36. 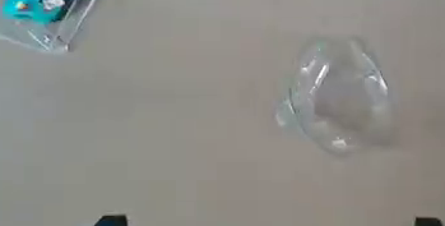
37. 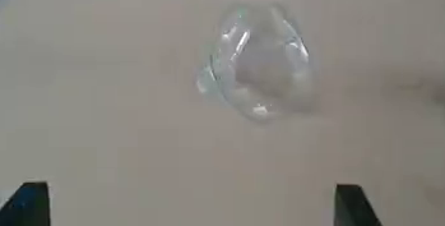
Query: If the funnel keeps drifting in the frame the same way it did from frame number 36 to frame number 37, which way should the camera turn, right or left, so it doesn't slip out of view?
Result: Left.
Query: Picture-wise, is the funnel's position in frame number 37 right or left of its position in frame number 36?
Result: Left.
